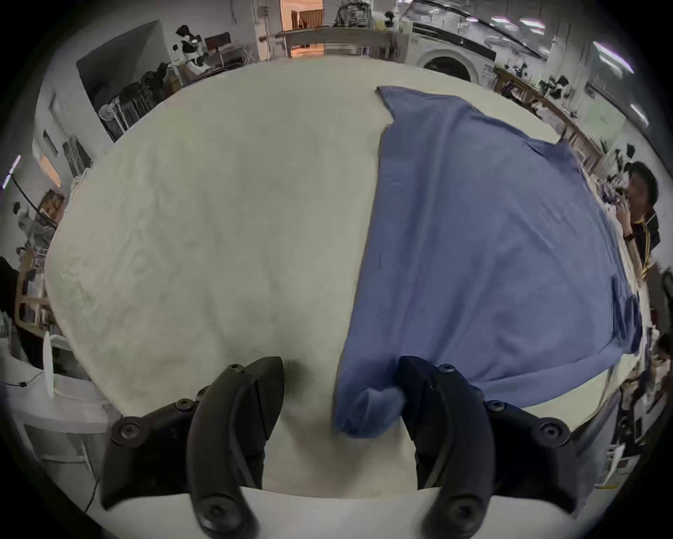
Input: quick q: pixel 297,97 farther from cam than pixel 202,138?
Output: yes
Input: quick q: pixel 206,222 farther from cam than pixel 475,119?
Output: no
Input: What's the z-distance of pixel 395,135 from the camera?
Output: 7.8 inches
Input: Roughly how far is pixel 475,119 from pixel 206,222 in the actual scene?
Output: 16.8 inches
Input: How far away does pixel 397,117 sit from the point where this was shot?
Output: 8.4 inches
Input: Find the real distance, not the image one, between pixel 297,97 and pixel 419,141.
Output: 8.2 inches
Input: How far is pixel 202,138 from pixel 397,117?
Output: 10.8 inches
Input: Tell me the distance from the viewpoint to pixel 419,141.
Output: 7.8 inches
